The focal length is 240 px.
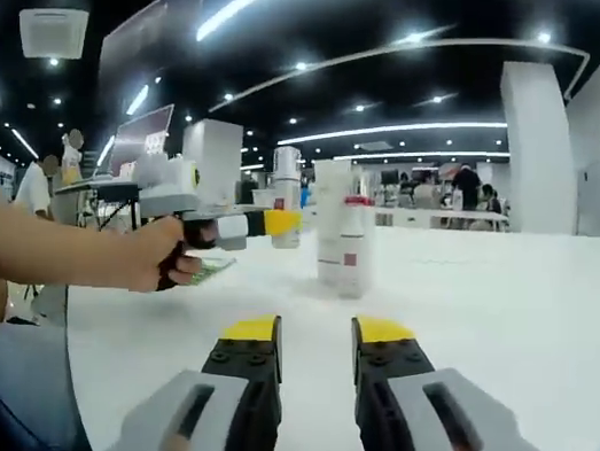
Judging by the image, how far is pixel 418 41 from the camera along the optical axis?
1852 mm

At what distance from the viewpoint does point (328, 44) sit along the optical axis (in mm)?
2321

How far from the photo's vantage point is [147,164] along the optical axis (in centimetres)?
21.7

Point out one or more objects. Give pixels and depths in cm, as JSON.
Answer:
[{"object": "red-capped bottle", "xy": [356, 243], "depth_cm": 29.5}, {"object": "taller white tube", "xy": [332, 224], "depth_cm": 35.1}, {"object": "pump bottle", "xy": [286, 195], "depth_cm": 27.8}]

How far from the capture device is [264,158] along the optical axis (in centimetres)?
522.2

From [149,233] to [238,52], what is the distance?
328.3 centimetres

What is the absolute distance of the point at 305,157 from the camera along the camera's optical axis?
5.15 metres

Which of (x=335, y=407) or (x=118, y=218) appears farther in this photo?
(x=118, y=218)

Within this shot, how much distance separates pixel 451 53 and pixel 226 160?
4.40 m

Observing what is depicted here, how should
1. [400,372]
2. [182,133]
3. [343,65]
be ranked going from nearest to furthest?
[400,372] < [343,65] < [182,133]

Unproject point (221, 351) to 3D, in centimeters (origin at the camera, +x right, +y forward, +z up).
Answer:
(-2.9, 7.8, -4.7)

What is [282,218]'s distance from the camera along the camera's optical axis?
26.7 cm

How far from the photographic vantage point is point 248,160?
533.0 centimetres

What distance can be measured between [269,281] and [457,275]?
1.100ft

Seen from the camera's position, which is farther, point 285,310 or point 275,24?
point 275,24

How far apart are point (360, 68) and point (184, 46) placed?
247.0cm

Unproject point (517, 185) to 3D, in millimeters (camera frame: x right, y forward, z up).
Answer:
(2271, 1752, 389)

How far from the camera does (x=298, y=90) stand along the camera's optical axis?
3.65 metres
